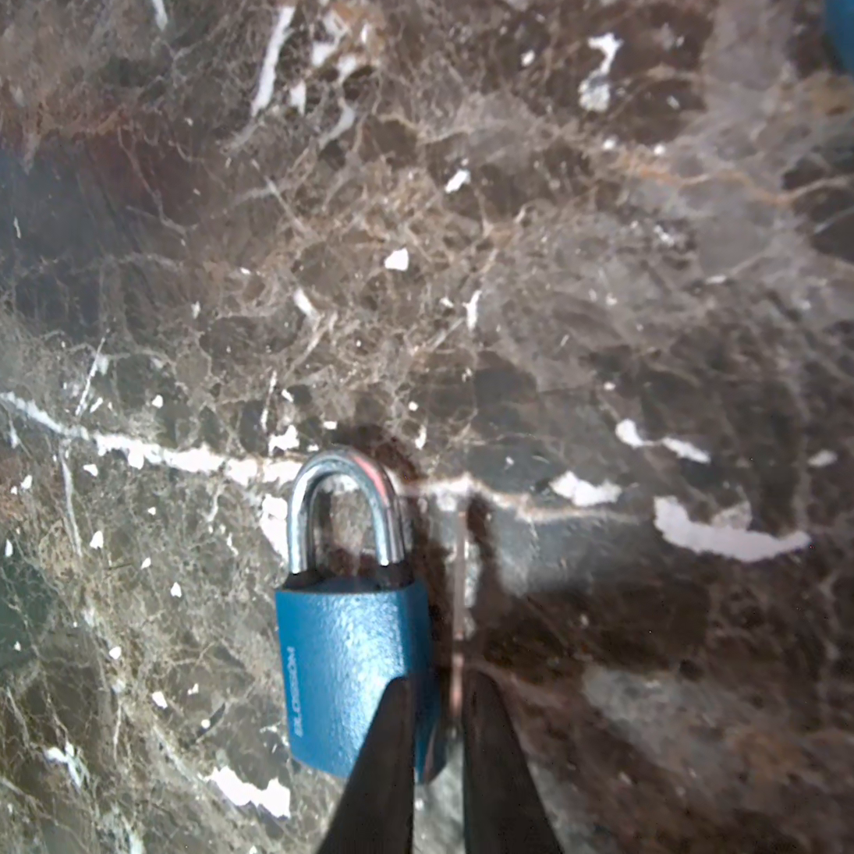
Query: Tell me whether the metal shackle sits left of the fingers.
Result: Yes
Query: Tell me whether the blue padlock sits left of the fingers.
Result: Yes
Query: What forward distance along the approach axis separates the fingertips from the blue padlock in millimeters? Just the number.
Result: 12
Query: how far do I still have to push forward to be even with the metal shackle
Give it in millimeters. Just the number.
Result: 37
